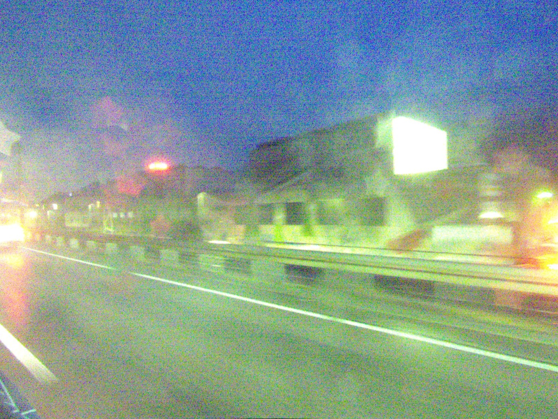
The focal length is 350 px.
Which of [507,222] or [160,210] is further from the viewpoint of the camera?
[160,210]

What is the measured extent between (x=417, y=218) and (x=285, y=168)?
54.2 feet

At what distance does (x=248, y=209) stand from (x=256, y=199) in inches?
80.3

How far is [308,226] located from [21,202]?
3335 cm

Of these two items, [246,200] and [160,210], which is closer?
[246,200]

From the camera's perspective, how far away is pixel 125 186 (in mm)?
77903

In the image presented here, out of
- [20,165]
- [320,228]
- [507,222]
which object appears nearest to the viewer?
[507,222]

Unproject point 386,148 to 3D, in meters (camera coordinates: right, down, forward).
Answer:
(9.64, -5.25, 31.16)

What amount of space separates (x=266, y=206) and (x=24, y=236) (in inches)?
1213

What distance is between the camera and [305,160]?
3825cm

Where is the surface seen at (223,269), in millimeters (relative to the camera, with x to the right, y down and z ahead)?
(-3439, 3573, 21507)

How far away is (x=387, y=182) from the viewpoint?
31.2 meters

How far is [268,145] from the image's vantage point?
4396 cm

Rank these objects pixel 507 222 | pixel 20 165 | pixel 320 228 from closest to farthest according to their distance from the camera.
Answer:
pixel 507 222 < pixel 320 228 < pixel 20 165

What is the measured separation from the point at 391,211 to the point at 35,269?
2714cm

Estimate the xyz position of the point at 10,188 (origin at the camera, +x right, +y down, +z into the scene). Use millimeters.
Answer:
(-10373, -806, 13367)

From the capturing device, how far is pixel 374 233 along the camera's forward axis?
106 ft

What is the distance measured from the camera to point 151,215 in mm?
67686

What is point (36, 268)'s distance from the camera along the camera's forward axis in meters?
9.82

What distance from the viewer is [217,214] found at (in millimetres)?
51224

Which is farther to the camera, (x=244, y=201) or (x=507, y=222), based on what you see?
(x=244, y=201)

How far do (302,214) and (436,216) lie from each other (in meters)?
14.8

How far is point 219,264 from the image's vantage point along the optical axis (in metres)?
23.3
